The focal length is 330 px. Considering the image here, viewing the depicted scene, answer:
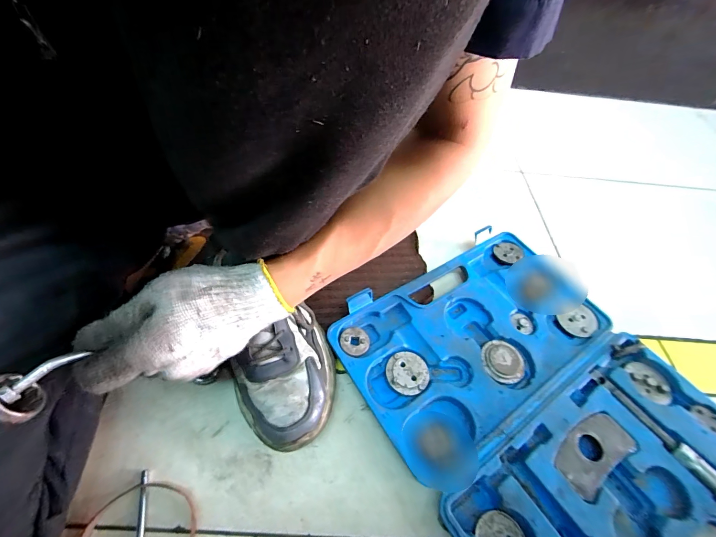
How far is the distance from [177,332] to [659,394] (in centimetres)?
53.0

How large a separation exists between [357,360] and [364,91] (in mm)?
316

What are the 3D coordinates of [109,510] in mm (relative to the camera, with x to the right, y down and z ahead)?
(-224, 218, 299)

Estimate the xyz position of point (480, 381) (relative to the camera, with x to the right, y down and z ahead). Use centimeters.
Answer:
(14.2, 13.1, 38.6)

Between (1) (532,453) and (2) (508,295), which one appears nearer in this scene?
(1) (532,453)

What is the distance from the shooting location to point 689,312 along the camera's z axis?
923 millimetres

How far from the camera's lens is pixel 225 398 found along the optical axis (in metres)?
0.37

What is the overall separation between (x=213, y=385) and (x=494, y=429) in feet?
1.03

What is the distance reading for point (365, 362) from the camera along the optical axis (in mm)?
385

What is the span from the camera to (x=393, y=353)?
39.7cm

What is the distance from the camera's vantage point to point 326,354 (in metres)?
0.39

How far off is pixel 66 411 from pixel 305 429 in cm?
19.8

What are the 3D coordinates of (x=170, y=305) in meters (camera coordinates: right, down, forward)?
(-0.131, 0.026, 0.232)

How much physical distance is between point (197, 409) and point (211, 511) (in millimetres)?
97

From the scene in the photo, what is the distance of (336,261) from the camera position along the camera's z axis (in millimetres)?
274

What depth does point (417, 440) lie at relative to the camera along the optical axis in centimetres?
33.7

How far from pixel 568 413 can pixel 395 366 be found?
0.20 metres

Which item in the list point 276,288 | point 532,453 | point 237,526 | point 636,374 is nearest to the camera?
point 276,288

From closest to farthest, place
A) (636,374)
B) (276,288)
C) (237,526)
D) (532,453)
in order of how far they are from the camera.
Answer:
(276,288) → (237,526) → (532,453) → (636,374)

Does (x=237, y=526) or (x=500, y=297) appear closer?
(x=237, y=526)

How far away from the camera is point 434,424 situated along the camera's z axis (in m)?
0.35

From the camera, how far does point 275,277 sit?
0.855 feet
